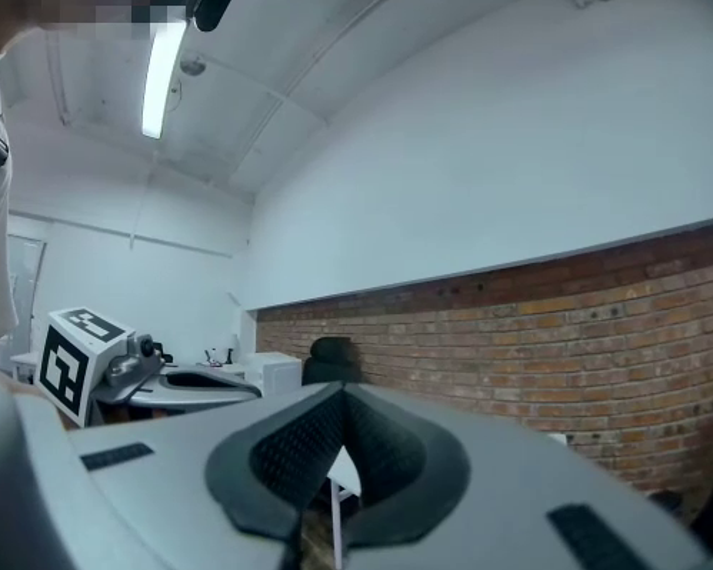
From the camera's viewpoint, the farther of the spot at pixel 300,117 and the spot at pixel 256,279 is the spot at pixel 256,279.
From the viewpoint, the spot at pixel 395,96 is farther than the spot at pixel 446,105 by approximately 26.1 centimeters.
The image puts the spot at pixel 477,249 at a depth of 77.7 centimeters.
From the viewpoint of this photo, the spot at pixel 527,126 is 63.5 centimeters away.
The vector from the spot at pixel 395,96 to the spot at pixel 339,130 has a length of 56.0 centimeters.
The spot at pixel 446,105 and the spot at pixel 477,249 sit about 82.9 centimeters from each other.
